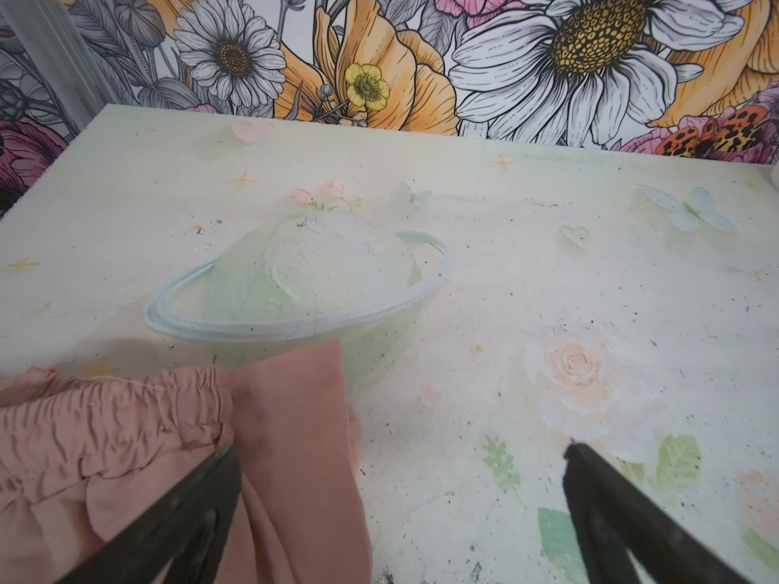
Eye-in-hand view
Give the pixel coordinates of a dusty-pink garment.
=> (95,453)
